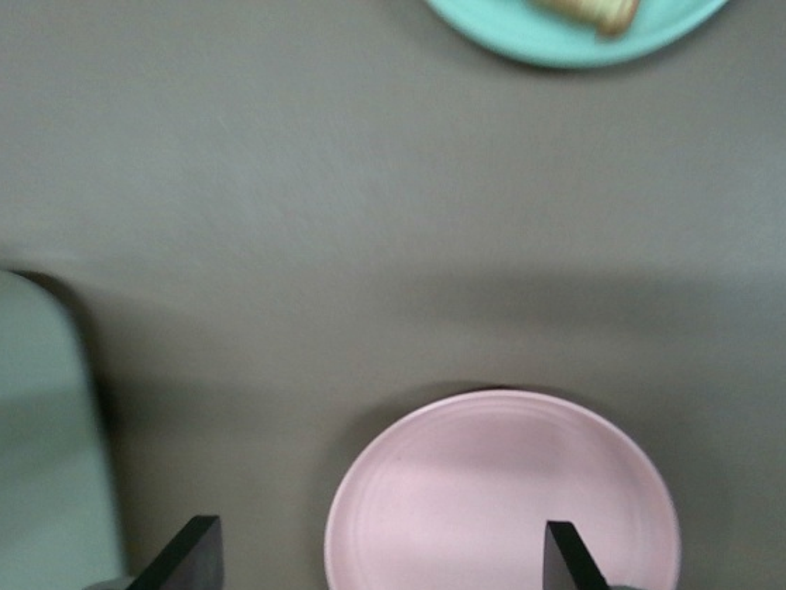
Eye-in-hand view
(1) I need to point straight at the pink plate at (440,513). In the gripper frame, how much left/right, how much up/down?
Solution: Go 23 mm right and 55 mm down.
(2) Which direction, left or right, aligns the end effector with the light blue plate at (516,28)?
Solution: From what I can see, right.
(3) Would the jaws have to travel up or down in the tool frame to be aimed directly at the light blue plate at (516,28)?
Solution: Go up.
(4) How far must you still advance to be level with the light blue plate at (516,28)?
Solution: 126 mm in the pointing direction.
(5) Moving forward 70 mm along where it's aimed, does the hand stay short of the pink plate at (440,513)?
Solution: Yes.
